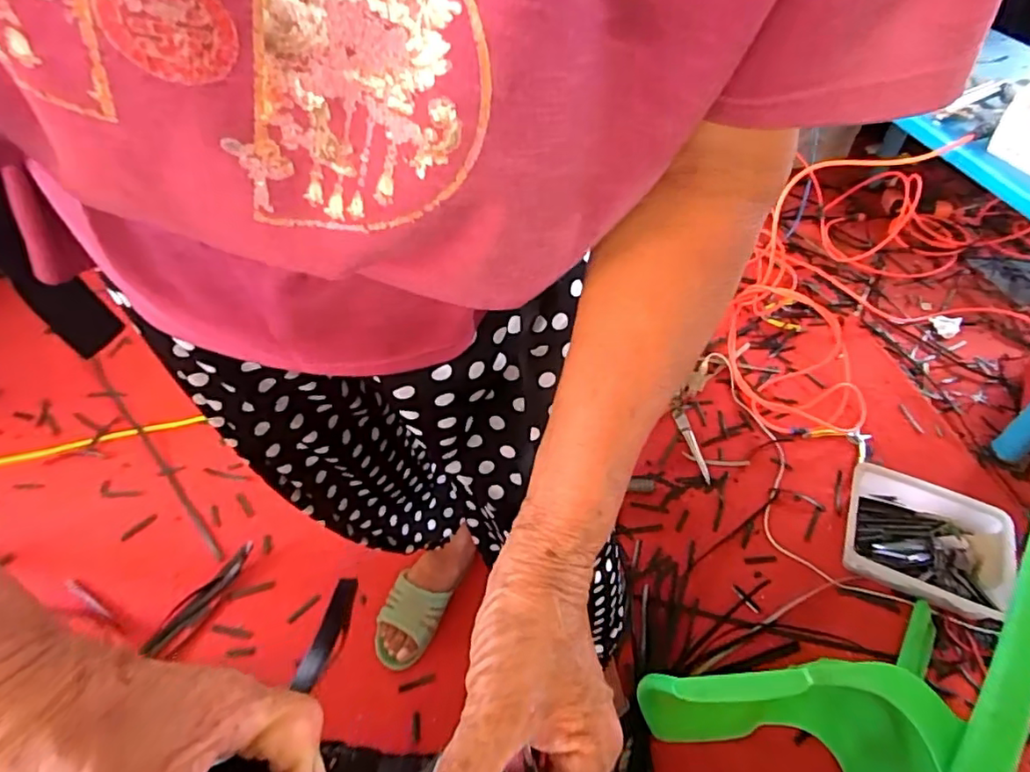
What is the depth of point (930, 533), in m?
0.978
